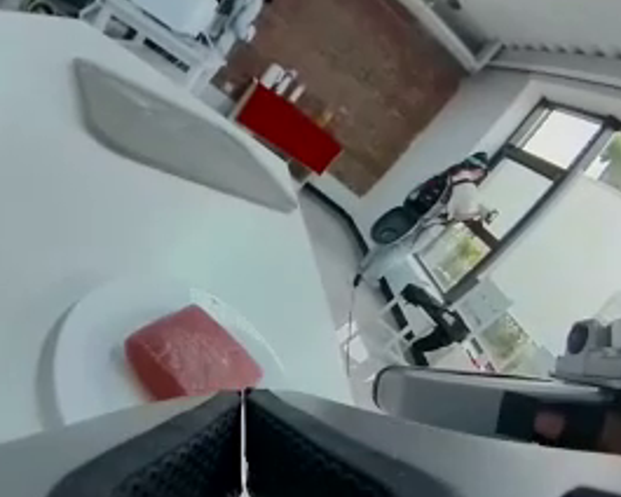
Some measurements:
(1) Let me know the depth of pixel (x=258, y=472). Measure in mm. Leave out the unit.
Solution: 89
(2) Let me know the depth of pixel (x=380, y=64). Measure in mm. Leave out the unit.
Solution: 3867
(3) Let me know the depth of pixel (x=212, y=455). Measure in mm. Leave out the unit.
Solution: 80
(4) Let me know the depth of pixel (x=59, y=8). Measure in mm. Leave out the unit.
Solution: 2325
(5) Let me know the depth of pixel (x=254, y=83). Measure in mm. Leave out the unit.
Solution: 3400
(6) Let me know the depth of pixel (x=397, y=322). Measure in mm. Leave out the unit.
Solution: 2943
